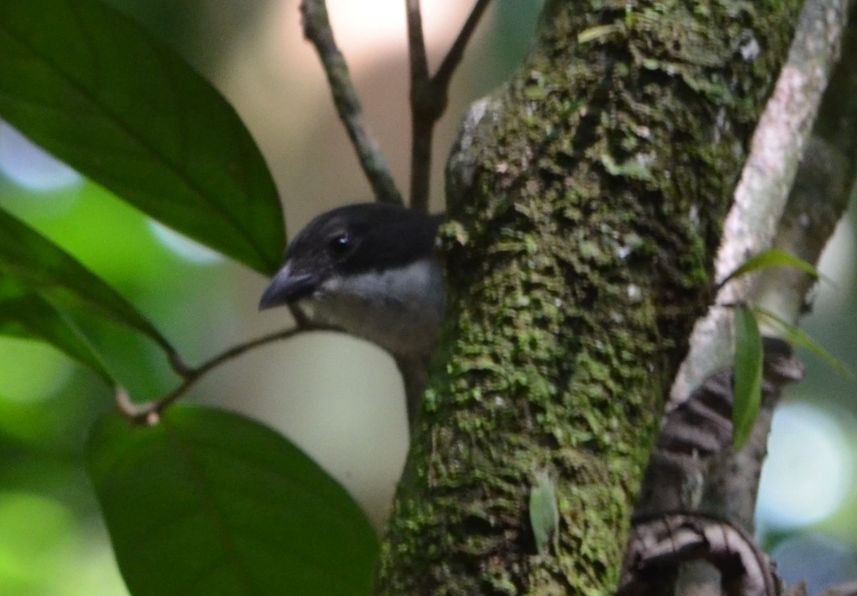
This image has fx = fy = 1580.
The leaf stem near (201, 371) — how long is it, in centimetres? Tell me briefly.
Somewhere around 5.0 centimeters.

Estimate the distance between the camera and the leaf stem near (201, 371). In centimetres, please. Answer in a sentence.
It's 33.6 centimeters away.

